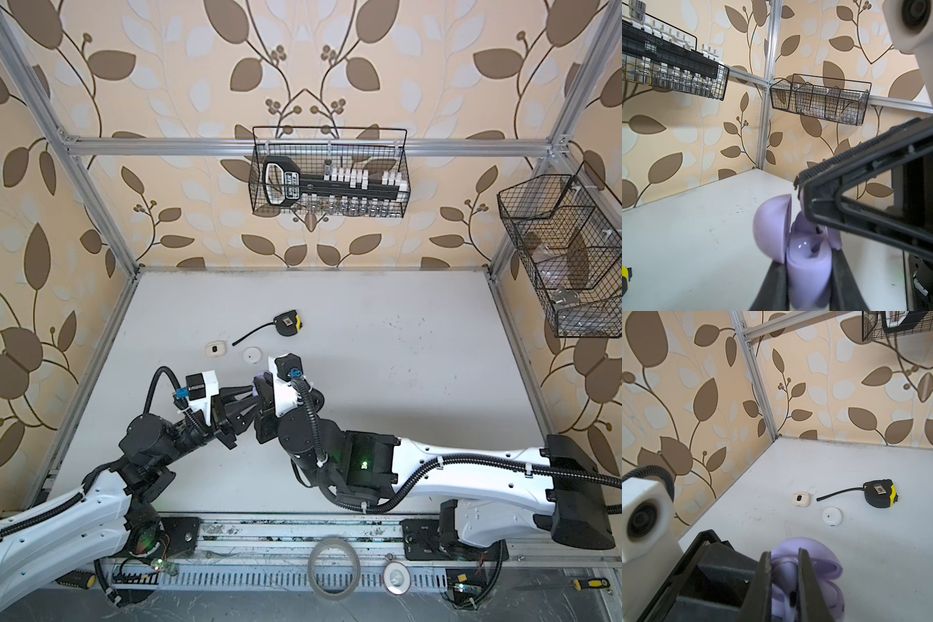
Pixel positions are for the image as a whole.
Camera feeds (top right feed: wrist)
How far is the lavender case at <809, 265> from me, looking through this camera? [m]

0.067 metres

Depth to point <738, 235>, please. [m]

0.484 metres

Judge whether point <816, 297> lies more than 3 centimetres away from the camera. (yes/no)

yes

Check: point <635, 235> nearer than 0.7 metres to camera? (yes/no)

yes

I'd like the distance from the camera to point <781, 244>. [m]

0.071 metres

